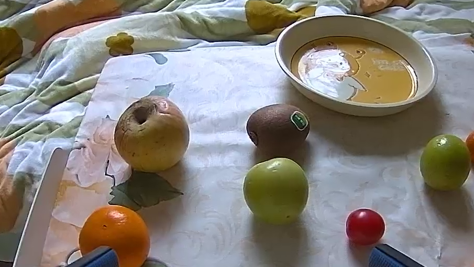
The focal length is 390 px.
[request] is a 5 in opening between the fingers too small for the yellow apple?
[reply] No
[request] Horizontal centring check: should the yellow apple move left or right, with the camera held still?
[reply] right
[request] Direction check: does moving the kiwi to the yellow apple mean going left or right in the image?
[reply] left
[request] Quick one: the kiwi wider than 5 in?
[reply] No
